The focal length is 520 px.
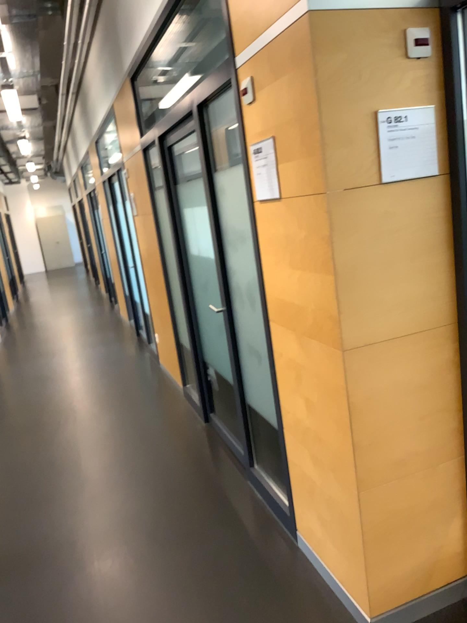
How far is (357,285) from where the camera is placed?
5.42 ft

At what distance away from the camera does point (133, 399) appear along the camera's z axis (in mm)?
4555

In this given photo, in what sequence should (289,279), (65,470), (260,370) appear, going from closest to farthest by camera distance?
1. (289,279)
2. (260,370)
3. (65,470)

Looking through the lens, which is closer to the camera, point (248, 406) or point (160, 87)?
point (248, 406)

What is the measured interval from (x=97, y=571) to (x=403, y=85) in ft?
7.75

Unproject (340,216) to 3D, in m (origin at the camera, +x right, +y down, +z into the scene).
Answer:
(0.33, -0.27, 1.60)

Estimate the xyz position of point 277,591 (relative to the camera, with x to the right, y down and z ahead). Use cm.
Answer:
(18, 117, 213)

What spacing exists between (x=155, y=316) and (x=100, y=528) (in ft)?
7.07

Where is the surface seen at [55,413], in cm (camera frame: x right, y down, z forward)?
(-150, 93, 445)

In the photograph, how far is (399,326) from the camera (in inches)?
68.1

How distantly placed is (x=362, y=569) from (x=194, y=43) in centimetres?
424

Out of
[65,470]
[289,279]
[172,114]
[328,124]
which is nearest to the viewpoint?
[328,124]

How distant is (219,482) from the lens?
9.96ft

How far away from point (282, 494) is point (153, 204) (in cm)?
247

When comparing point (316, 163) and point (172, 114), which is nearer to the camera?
point (316, 163)

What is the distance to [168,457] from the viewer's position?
341 cm

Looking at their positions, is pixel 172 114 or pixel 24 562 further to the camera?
pixel 172 114

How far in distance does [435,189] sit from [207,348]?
2086mm

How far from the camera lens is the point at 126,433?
3.87m

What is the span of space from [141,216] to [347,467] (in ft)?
10.8

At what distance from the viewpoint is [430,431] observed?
1.84 m

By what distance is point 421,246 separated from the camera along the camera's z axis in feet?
5.62

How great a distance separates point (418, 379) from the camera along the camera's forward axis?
1.79 metres
